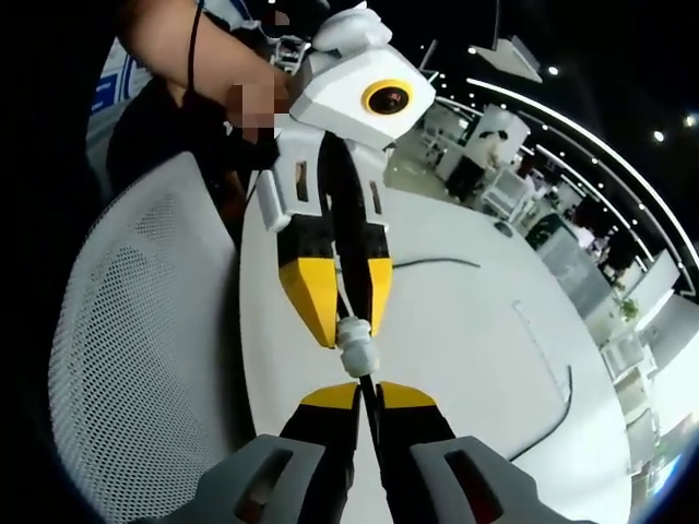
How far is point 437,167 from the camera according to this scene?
12.522ft

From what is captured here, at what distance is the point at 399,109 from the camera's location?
0.100m

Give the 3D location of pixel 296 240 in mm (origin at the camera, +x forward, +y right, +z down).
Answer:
(101, -28, -14)

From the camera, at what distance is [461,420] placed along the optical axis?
0.242 meters

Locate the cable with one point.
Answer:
[370, 405]

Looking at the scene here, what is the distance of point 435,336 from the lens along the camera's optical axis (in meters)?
0.332

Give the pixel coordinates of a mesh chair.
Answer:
(142, 328)

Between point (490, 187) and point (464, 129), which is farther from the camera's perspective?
point (464, 129)

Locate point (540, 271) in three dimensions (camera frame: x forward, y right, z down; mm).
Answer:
(764, 766, -1)

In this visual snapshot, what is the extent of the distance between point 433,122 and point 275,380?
5.538 metres

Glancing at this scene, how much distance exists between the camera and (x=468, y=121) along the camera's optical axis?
3.965 metres

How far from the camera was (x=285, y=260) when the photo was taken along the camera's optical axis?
0.106 meters

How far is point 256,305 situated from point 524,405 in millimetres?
470

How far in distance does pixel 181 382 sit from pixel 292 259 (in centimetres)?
17.4

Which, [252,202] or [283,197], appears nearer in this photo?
[283,197]

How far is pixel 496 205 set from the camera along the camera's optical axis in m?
2.419

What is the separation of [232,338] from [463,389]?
31.8 centimetres

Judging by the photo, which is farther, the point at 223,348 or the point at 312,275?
the point at 223,348

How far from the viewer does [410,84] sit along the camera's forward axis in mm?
86
